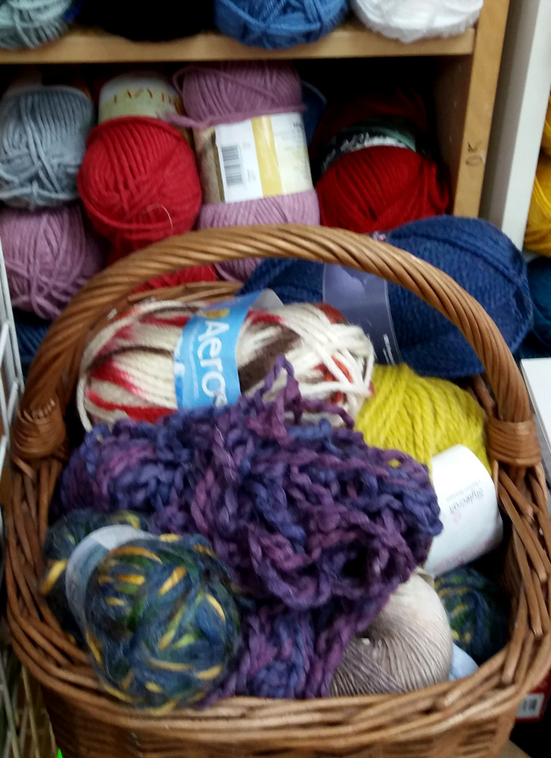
1. What's the minimum gripper opening that fits around the dark red yarn ball located at 139,182, in m?
0.089 metres
2. How broad is the pink yarn ball located at 232,108, in m?
0.079 metres
3. distance camera the variegated green and yellow yarn ball located at 161,621
Measure in m.
0.493 metres
4. 0.2 metres wide hole, the variegated green and yellow yarn ball located at 161,621 pass or not
yes
5. How long would the blue yarn ball located at 411,314 be if I held it up to a ruler, in m?
0.190 metres
6. What does the white yarn ball located at 260,340 measure lengthwise, in m?
0.179 metres
